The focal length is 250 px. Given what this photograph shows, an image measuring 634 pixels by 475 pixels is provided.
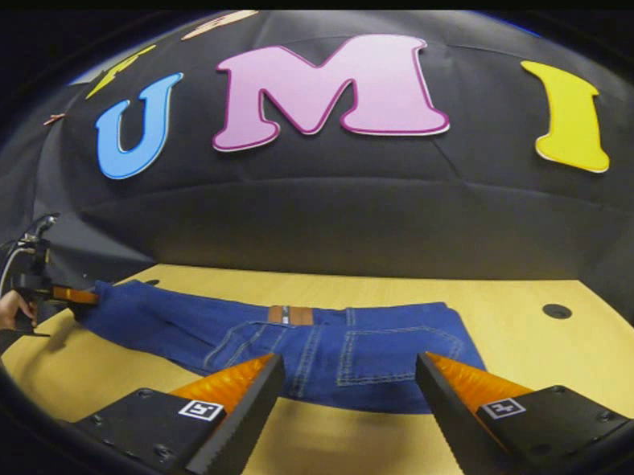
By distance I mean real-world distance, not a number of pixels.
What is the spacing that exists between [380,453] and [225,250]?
48.3 centimetres

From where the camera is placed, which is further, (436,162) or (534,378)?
(436,162)

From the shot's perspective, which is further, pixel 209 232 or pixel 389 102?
pixel 209 232

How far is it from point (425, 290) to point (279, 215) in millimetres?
279

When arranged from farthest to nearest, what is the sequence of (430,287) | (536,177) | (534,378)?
(430,287)
(536,177)
(534,378)

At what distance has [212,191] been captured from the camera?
0.420 m

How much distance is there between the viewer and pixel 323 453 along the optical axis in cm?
10.5

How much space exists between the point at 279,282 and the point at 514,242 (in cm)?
42.3

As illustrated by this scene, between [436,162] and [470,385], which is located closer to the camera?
[470,385]

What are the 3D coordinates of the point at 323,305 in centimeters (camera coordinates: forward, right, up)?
(34.5, 0.9, -11.1)

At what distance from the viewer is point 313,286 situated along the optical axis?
411mm

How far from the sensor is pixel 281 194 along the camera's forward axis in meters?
0.389

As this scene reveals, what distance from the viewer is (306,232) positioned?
41.5 cm

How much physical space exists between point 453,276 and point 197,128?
56.2cm

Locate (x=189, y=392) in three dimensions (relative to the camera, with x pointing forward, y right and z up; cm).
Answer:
(7.6, -6.3, -7.5)

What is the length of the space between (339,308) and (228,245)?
0.279m

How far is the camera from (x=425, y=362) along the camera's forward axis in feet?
0.372

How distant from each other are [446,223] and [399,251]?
0.095 m

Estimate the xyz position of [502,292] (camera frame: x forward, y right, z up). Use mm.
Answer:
(301, 301, -89)

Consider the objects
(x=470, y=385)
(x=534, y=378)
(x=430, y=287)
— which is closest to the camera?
(x=470, y=385)

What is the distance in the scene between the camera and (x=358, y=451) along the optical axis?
104 mm

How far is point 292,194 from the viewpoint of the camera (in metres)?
0.383

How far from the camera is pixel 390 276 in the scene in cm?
41.6
